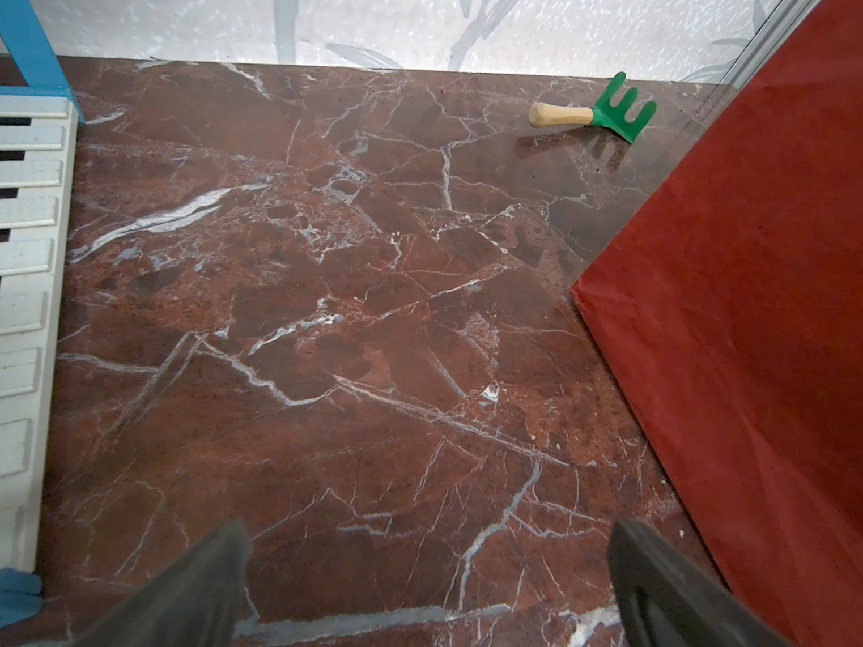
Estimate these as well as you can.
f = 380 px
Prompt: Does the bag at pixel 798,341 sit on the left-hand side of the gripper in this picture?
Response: no

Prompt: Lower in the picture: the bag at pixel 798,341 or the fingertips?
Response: the fingertips

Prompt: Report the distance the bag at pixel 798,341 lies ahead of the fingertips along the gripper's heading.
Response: 82 millimetres

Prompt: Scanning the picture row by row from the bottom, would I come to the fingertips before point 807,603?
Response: no

